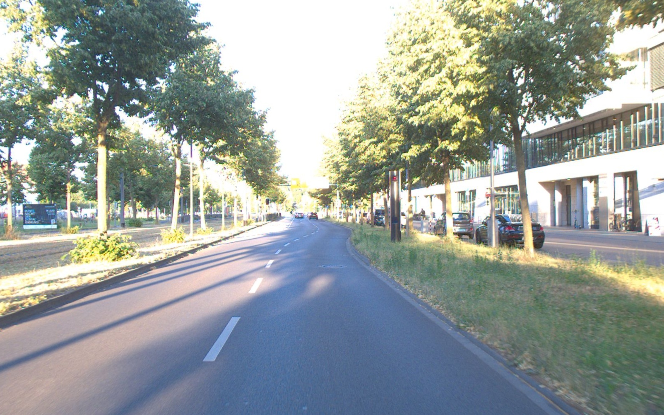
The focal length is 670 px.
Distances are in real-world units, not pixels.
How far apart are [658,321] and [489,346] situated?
8.39 ft

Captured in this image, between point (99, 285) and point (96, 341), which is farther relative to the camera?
point (99, 285)

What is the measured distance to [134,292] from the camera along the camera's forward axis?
13267 mm

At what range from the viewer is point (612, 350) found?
6.47 meters

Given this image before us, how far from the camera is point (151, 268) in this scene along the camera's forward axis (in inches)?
705

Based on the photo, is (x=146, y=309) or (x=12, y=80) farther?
(x=12, y=80)

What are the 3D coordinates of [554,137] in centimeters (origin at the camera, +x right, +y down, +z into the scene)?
(1709, -512, 5189)

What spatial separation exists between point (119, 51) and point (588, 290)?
1271 cm

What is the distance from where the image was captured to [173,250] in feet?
82.0

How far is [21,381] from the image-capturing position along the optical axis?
6176 mm

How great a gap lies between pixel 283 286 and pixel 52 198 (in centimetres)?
7039

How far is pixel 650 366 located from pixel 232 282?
1057 cm

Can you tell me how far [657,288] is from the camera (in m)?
12.2

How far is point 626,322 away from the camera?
8.59 metres

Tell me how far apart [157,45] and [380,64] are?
885 inches

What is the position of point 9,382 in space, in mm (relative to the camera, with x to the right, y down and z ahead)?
(-3003, 1549, 6160)

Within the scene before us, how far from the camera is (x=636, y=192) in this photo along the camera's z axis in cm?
4184

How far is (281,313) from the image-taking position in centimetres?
1056

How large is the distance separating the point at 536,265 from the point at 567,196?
40500 millimetres

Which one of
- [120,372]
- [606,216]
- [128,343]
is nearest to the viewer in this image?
[120,372]

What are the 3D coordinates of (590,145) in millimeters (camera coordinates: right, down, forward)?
(17482, -4007, 45779)

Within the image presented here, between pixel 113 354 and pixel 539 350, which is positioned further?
pixel 113 354

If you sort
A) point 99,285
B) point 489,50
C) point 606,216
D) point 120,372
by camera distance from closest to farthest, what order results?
point 120,372, point 99,285, point 489,50, point 606,216
